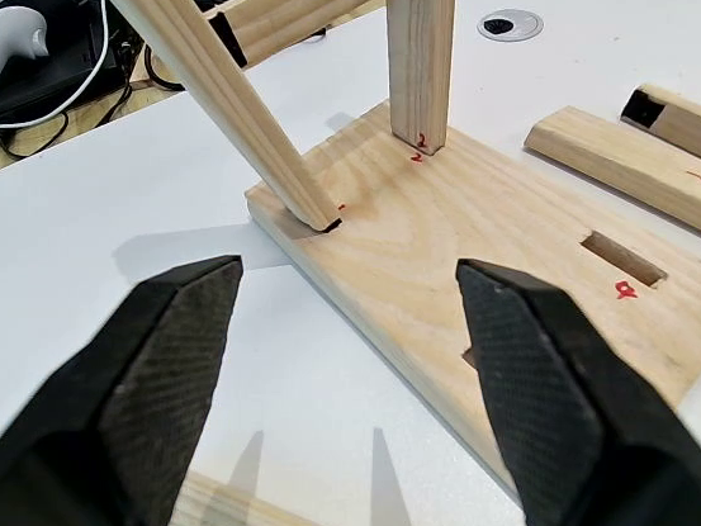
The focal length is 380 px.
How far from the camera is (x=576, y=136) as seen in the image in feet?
0.813

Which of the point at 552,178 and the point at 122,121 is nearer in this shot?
the point at 552,178

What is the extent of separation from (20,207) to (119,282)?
154 mm

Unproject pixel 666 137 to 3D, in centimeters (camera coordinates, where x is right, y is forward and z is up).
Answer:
(21.7, 26.3, 8.6)

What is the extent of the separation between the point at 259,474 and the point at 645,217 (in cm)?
25.8

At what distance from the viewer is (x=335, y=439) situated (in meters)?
0.185

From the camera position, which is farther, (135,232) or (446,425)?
(135,232)

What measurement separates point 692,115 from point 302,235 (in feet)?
0.865

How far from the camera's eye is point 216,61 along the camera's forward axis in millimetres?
140

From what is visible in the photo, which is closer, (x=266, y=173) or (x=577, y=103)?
(x=266, y=173)

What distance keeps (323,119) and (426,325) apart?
0.224m

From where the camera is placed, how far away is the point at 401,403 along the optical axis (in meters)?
0.191

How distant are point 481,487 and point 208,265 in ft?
0.501

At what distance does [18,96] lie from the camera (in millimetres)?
404

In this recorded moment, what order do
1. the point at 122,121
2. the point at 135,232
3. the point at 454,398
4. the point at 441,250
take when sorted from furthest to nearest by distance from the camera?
the point at 122,121
the point at 135,232
the point at 441,250
the point at 454,398

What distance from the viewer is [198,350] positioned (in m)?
0.076

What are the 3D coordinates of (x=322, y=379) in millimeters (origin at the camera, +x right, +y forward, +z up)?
(-15, 203, -61)

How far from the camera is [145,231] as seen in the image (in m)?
0.289

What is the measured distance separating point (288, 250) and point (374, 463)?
130mm

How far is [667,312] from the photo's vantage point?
6.86 inches

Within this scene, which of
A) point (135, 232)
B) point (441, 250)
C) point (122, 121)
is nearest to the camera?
point (441, 250)

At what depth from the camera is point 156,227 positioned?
290mm

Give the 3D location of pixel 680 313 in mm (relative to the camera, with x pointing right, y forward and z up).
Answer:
(148, 173, -23)
